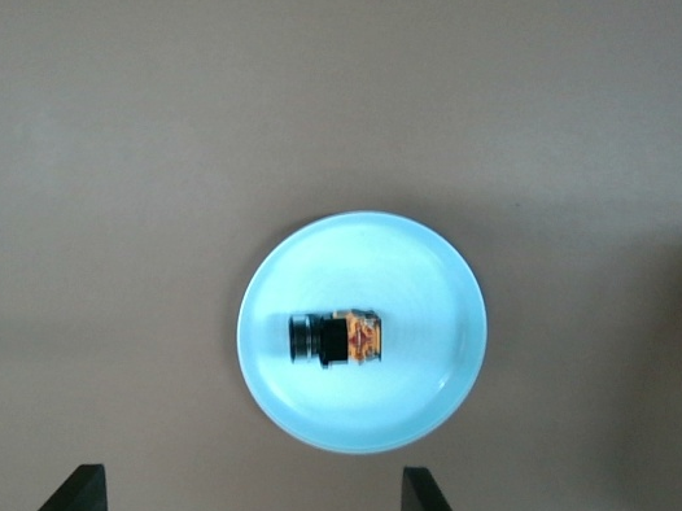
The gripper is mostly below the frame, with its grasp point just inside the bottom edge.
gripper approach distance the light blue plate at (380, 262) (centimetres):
21.8
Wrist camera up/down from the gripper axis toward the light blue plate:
up
